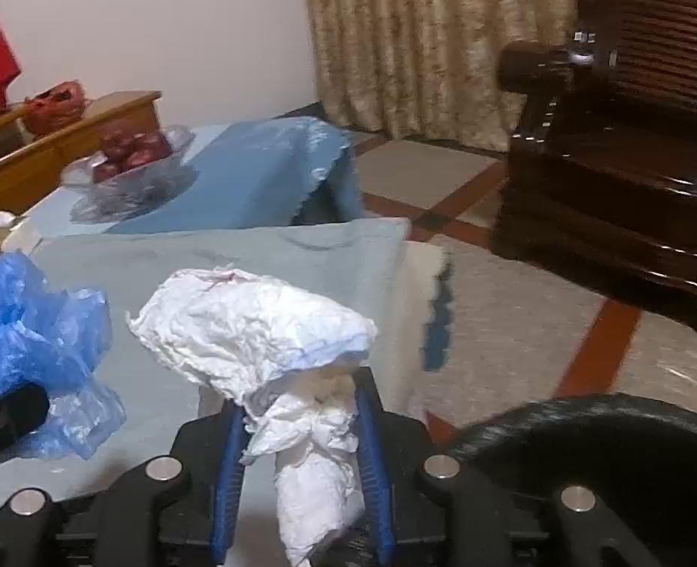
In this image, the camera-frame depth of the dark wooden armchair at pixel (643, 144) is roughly 1117 millimetres.
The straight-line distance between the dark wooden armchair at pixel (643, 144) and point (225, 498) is 1454 millimetres.
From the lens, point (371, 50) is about 2172 millimetres away.
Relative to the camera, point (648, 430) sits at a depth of 255 millimetres.
